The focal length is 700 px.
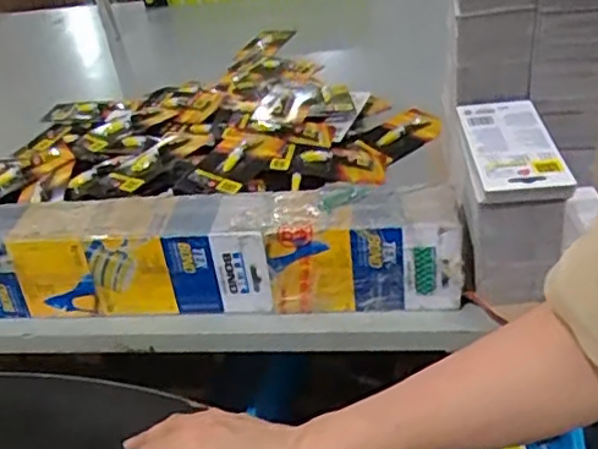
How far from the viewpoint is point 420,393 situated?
43.5 centimetres

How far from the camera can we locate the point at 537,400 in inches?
16.55

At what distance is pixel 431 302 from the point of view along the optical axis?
633mm

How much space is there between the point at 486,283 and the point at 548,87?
0.714 ft

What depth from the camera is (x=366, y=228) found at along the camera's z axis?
0.604m

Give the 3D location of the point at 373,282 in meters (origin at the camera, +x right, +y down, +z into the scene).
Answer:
(0.067, 0.052, 0.628)

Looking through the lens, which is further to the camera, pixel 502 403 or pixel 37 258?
pixel 37 258

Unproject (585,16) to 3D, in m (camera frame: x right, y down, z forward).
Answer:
(0.268, -0.195, 0.662)

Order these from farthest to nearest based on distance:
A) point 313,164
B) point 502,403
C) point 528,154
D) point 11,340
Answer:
1. point 313,164
2. point 11,340
3. point 528,154
4. point 502,403

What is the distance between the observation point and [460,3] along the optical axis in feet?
2.188

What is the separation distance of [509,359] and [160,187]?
526 mm

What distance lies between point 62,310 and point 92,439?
0.145 metres

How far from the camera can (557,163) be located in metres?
0.588

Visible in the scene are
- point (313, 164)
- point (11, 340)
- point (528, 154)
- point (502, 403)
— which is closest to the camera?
point (502, 403)

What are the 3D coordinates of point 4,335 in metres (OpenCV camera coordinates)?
(-0.286, 0.108, 0.672)

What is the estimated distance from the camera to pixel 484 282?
2.029ft

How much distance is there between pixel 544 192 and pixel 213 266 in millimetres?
290

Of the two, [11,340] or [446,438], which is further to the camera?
[11,340]

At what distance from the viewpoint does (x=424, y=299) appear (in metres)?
0.631

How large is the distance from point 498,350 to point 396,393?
0.069 metres

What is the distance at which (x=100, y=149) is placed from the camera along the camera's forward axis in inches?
37.33

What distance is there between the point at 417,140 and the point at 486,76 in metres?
0.264

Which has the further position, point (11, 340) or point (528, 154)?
point (11, 340)
